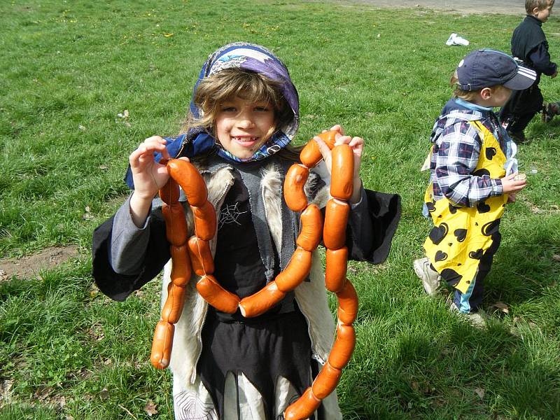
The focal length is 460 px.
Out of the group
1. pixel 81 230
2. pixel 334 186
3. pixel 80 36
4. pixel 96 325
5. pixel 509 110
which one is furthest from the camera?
pixel 80 36

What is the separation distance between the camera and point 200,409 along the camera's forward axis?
1739mm

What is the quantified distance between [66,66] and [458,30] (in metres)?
11.2

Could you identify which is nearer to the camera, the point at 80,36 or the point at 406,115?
the point at 406,115

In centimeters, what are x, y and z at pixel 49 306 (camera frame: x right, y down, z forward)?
(-161, 68, 323)

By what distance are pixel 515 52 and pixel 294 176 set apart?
5995 millimetres

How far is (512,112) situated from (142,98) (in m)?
5.40

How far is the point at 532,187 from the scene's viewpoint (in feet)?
16.0

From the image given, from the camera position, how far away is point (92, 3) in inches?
611

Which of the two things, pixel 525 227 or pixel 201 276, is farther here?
pixel 525 227

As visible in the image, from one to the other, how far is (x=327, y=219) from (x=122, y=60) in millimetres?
9419

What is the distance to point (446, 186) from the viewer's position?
2.84 m

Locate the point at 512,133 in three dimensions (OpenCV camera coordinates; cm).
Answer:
(309, -102, 614)

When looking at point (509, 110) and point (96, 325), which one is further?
point (509, 110)

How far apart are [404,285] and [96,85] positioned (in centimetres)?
671

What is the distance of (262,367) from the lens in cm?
168

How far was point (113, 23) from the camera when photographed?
13078 mm

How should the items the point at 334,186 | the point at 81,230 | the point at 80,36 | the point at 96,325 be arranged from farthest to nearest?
the point at 80,36 > the point at 81,230 > the point at 96,325 > the point at 334,186

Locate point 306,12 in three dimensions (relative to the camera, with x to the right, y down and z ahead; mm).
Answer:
(989, -7255, 16969)

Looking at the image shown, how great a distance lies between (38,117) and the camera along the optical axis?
6496 mm

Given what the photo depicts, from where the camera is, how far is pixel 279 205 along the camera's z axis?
1604 millimetres

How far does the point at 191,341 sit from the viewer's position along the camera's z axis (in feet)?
5.47

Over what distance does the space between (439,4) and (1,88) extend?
20.5m
